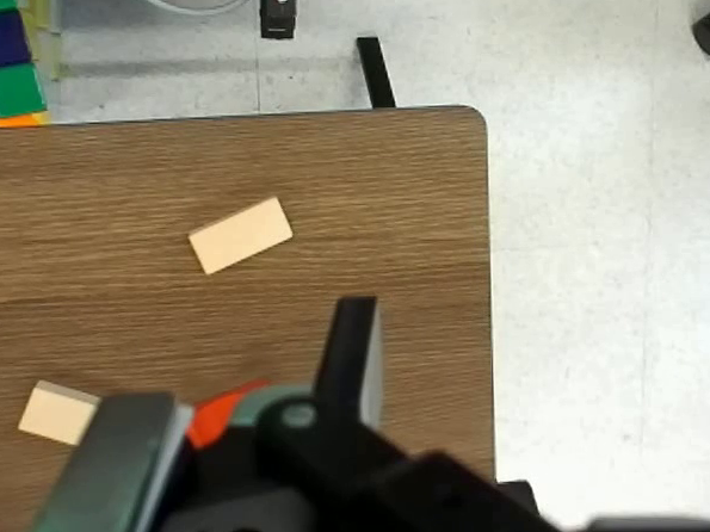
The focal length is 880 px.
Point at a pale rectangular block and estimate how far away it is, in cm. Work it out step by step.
Location: (240, 235)
Endpoints: (197, 255), (285, 216)
Span in the image = √((285 - 197)² + (255 - 216)²) = 96 px
True span ≈ 6.0 cm
Distance from the camera = focal length × true span / span in the image = 880 × 6.0 / 96 = 55.0 cm
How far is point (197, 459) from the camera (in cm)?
11.2
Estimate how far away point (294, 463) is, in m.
0.10
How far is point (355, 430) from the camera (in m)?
0.11
